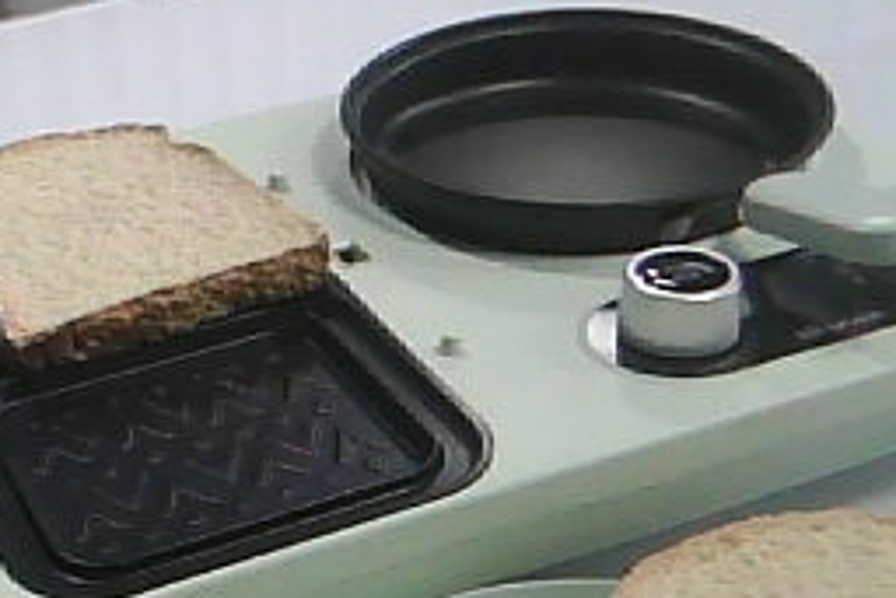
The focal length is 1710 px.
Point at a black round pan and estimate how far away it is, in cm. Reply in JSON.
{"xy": [568, 127], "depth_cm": 63.1}
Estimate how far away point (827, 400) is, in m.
0.475
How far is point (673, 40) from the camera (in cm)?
64.1
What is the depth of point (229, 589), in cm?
42.6
